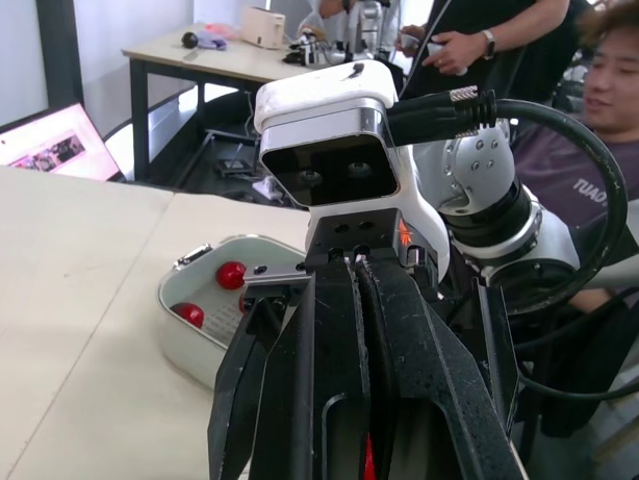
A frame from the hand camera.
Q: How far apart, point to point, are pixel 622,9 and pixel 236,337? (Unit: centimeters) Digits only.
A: 93.5
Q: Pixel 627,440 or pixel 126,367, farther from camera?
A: pixel 627,440
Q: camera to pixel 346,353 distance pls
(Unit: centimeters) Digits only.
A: 6.2
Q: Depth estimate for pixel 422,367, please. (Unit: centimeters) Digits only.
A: 6.0
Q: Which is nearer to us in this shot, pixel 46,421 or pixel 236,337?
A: pixel 236,337
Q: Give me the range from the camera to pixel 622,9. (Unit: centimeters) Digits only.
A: 73.1
